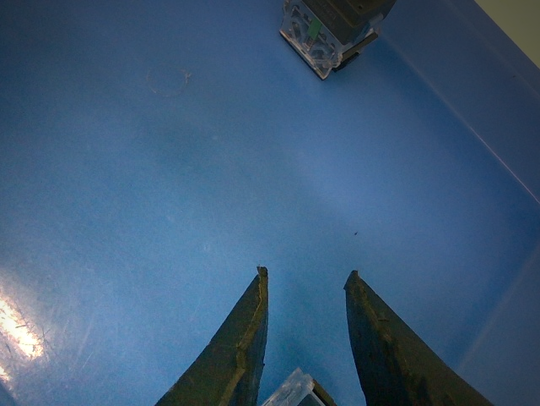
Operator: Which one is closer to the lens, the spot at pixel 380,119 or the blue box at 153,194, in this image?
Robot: The blue box at 153,194.
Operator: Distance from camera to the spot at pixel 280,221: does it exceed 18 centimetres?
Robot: no
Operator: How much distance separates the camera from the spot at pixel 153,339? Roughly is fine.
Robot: The camera is 11 centimetres from the spot at pixel 153,339.
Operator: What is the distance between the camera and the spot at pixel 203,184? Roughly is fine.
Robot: The spot at pixel 203,184 sits about 14 centimetres away.
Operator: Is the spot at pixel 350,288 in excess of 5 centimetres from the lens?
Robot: yes
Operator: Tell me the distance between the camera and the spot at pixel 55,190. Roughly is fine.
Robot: It's 12 centimetres away.
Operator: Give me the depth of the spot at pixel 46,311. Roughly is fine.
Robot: Around 11 centimetres.
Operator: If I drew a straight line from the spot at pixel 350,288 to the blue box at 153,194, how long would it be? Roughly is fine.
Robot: 8 centimetres
